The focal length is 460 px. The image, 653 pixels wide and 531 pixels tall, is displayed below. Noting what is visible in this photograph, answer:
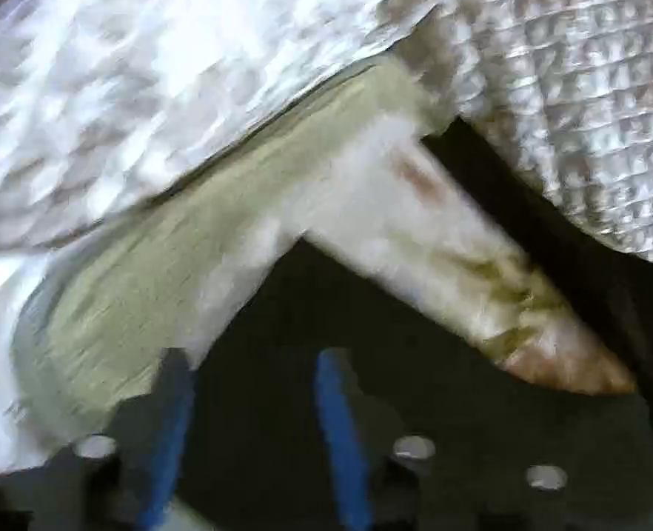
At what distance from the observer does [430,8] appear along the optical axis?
43.5 cm

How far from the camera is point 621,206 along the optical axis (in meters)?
0.481

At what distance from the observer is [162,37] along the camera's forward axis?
18.6cm

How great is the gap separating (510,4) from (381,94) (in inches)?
8.16

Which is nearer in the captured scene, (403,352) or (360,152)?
(403,352)

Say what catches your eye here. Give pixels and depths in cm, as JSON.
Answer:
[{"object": "big quilted blanket", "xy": [109, 27], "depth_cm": 16.7}]

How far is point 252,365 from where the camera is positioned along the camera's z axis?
0.612 ft

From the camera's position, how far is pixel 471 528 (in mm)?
61

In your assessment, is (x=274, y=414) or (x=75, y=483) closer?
(x=75, y=483)

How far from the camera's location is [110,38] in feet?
0.558

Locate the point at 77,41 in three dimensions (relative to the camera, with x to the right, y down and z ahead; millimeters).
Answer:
(-107, -100, 162)

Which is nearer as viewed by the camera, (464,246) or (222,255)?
(222,255)

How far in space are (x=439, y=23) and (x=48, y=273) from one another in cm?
46.6

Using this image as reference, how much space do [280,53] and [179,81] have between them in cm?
9.1

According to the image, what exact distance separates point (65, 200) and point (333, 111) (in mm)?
212

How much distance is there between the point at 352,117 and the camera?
0.348 meters

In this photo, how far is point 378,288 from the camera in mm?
251

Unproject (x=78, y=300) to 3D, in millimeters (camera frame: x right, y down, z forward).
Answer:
(-99, 15, 165)
